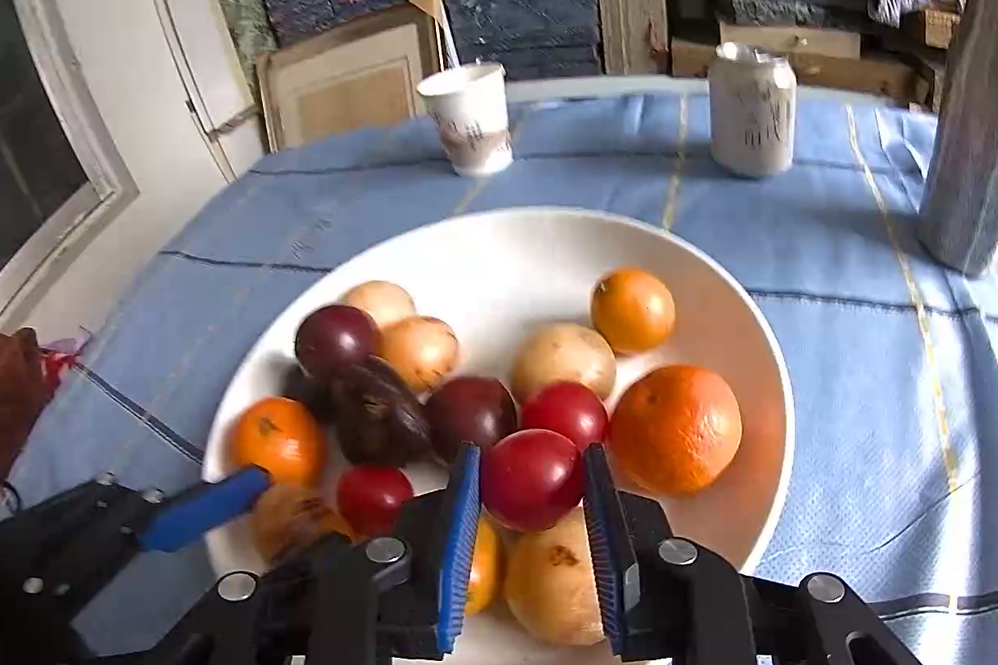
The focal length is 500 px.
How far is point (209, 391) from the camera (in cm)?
28.3
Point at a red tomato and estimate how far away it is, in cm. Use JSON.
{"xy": [531, 475], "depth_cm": 11.6}
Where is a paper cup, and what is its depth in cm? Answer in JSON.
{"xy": [465, 98], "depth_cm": 35.4}
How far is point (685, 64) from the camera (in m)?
1.037
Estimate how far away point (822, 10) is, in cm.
81.2
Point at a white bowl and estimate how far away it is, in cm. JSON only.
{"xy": [505, 272], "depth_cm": 27.8}
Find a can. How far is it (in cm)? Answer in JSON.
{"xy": [751, 84], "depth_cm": 28.0}
